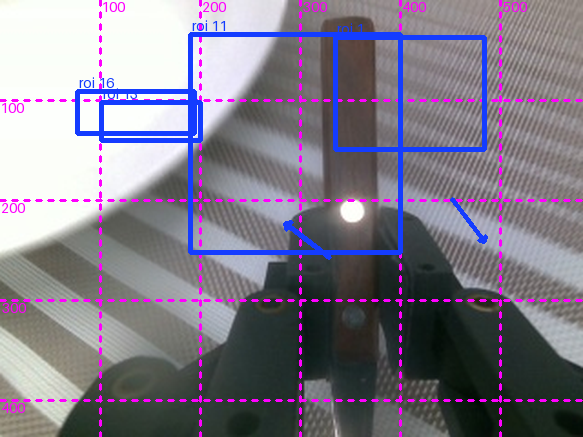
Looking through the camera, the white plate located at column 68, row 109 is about 17.7 centimeters away.
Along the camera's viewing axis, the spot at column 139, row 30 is 19.0 centimeters out.
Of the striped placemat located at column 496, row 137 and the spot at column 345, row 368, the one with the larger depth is the striped placemat located at column 496, row 137.
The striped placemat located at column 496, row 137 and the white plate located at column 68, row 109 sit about 17.7 centimeters from each other.
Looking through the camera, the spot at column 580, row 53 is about 15.1 centimeters away.
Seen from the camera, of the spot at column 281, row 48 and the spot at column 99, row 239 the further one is the spot at column 281, row 48.
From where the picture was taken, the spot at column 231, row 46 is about 13.9 centimeters away.
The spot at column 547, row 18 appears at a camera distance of 16.2 centimeters.
